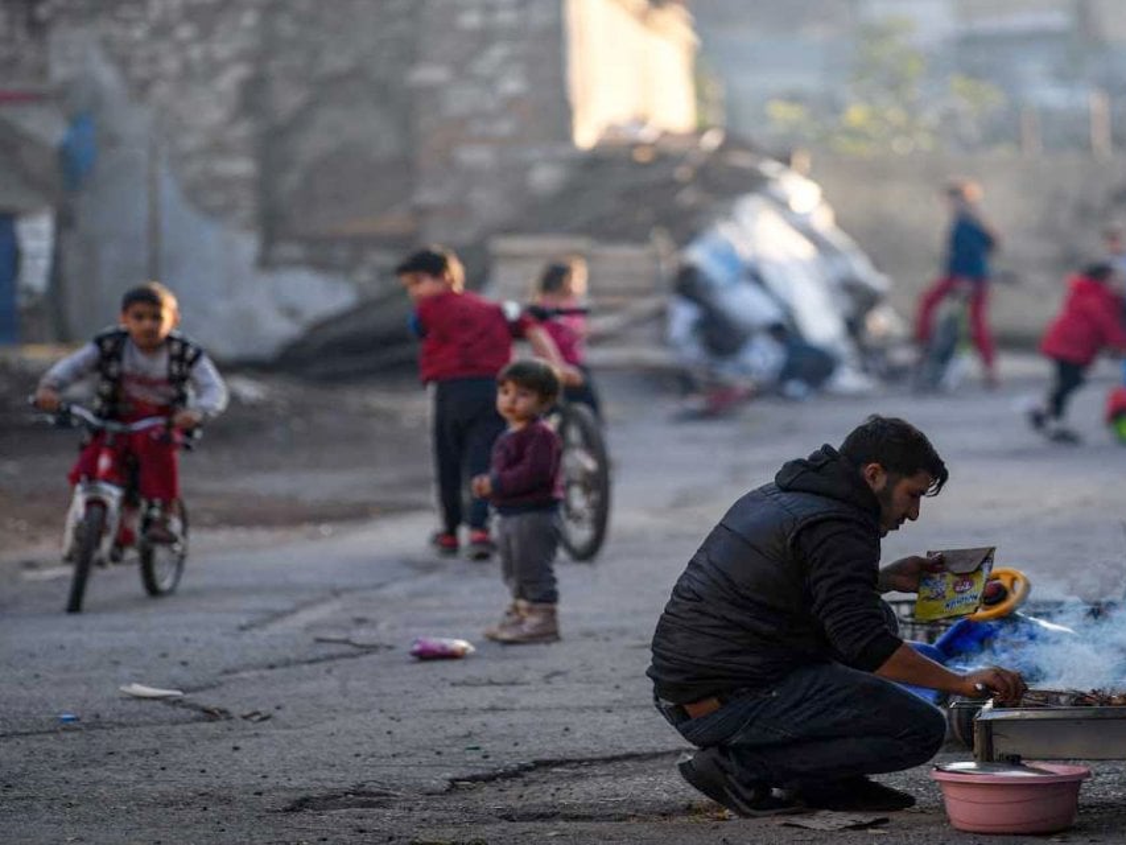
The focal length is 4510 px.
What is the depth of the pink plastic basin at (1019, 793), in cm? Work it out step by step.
Edge pixels: (931, 775), (1088, 777)
Actual size ≈ 37.5 cm
Size in the image = √((1088 − 931)² + (777 − 775)²) = 157 px
Distance = focal length × actual size ÷ size in the image = 4510 × 37.5 ÷ 157 = 1077.2 cm
